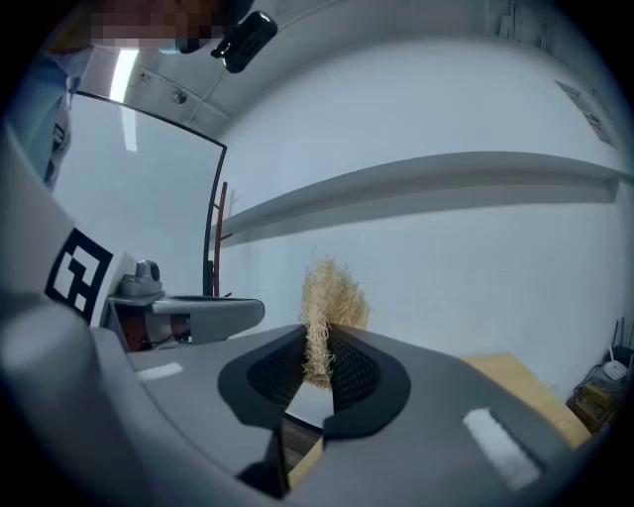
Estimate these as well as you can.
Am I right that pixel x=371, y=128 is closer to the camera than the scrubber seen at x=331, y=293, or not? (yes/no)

no

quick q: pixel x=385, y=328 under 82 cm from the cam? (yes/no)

yes

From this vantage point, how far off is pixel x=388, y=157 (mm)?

445 mm

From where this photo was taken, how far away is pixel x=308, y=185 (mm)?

604 mm

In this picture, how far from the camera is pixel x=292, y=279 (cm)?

77.3 cm

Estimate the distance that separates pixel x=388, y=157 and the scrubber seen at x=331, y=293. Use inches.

21.4 in

